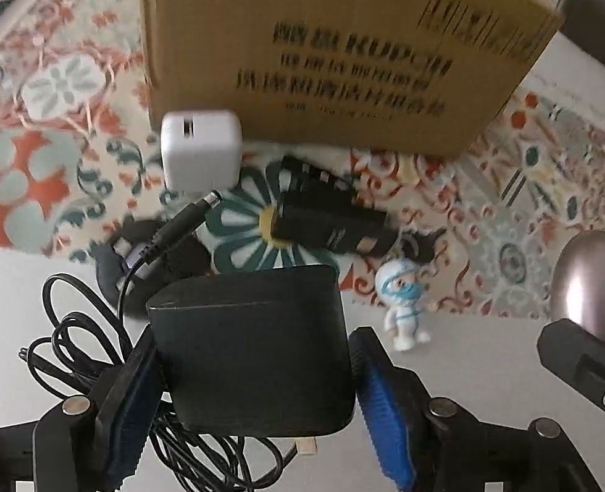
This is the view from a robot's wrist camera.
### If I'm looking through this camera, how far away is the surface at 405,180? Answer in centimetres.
27.2 centimetres.

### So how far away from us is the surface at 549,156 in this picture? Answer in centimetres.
About 34.4 centimetres from the camera.

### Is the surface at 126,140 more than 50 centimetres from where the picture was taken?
No

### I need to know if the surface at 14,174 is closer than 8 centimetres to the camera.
No

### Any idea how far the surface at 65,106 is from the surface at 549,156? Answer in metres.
About 0.464 metres.

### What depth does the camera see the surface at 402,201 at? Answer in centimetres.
Looks like 26.2 centimetres.

